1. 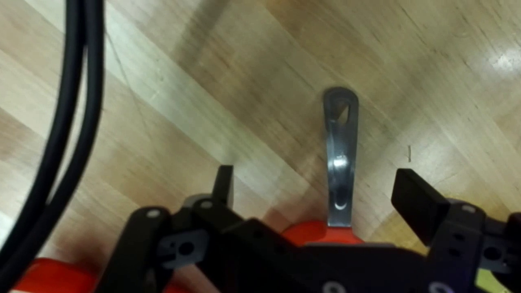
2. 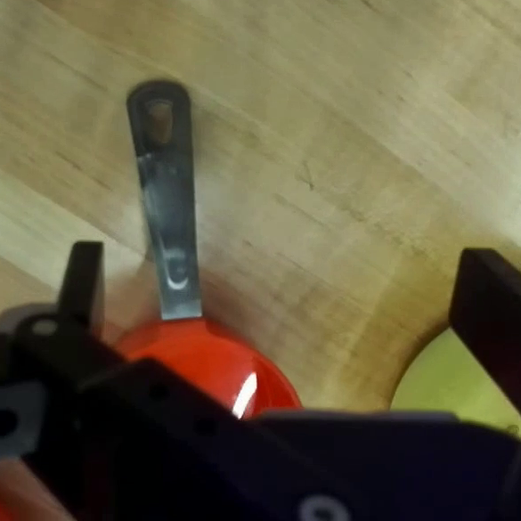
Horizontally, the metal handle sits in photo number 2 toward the left.
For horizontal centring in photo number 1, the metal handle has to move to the left.
